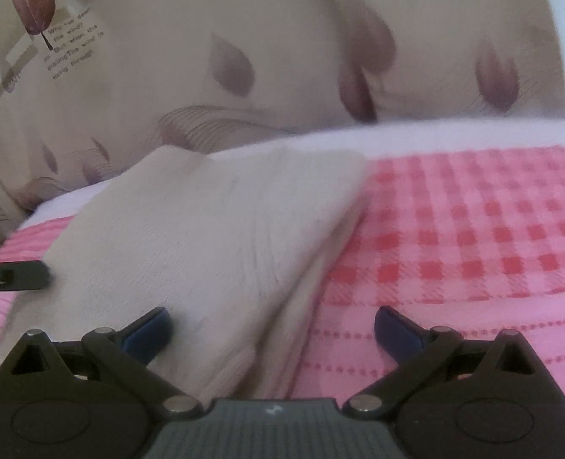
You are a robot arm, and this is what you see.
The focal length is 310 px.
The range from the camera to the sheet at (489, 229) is 6.8in.
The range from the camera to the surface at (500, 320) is 5.0in.
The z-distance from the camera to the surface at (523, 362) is 2.5in.
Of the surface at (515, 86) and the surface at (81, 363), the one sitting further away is the surface at (515, 86).
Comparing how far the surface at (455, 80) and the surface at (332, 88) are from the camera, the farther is the surface at (332, 88).
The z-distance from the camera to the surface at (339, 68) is 12.2in.
